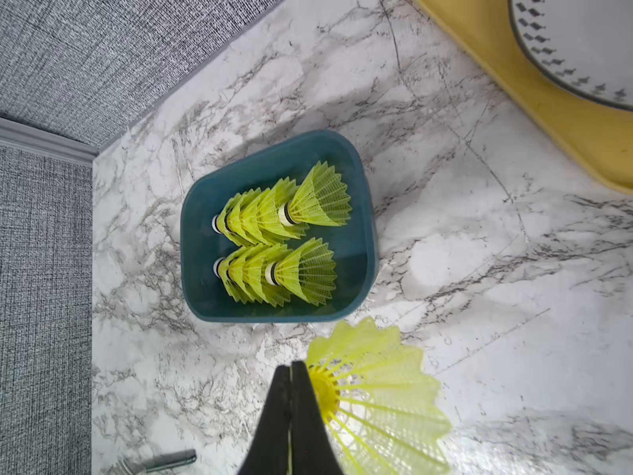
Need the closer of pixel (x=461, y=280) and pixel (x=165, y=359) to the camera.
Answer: pixel (x=461, y=280)
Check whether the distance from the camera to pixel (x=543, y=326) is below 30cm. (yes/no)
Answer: yes
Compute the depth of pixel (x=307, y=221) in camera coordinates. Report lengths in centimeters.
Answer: 28.5cm
